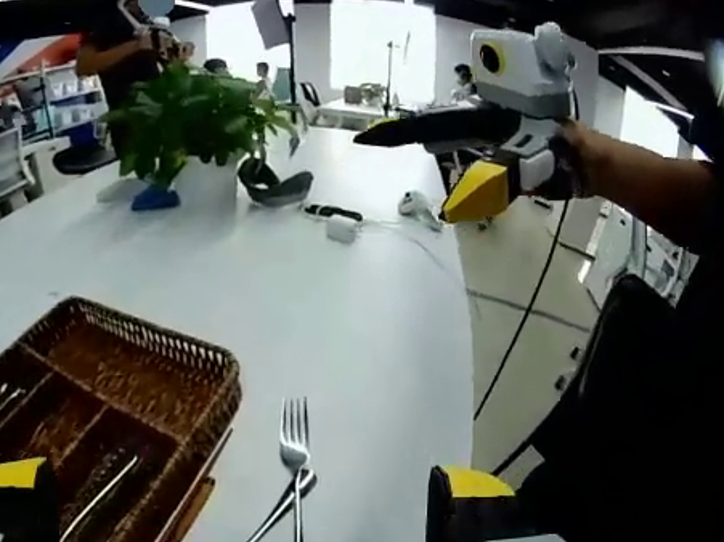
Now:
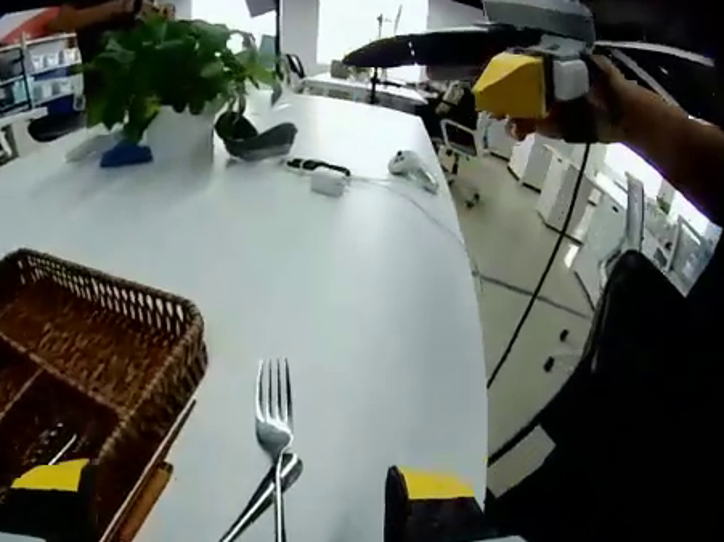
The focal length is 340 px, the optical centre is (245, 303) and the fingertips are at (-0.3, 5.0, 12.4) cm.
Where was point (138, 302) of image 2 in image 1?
[183, 349]
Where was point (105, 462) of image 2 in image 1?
[168, 477]
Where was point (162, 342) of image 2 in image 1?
[203, 381]
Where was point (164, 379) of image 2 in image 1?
[210, 413]
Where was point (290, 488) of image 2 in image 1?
[307, 496]
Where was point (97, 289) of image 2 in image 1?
[146, 336]
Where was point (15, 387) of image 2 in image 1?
[81, 418]
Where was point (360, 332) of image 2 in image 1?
[367, 371]
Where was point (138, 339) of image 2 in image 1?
[183, 378]
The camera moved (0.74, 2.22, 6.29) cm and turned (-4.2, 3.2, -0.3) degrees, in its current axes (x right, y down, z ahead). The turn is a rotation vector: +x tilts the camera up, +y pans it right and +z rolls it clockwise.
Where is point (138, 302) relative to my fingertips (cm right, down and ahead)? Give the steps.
Same point in image 1: (183, 349)
Lens distortion: too large to triangulate
Depth by eye ≈ 27.2 cm
Right of the camera ≈ -8.8 cm
Down from the camera ≈ -0.1 cm
From the fingertips = (right, down, depth) - fingertips = (-8.8, -0.1, 27.2) - (-0.3, 5.0, 12.4) = (-8.5, -5.1, 14.8) cm
Between the fingers? no
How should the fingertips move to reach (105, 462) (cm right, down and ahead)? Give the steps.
Same point in image 1: (168, 477)
Lens distortion: too large to triangulate
Depth by eye ≈ 15.8 cm
Right of the camera ≈ -7.6 cm
Down from the camera ≈ 8.6 cm
From the fingertips = (right, down, depth) - fingertips = (-7.6, 8.6, 15.8) - (-0.3, 5.0, 12.4) = (-7.3, 3.6, 3.4) cm
Between the fingers? no
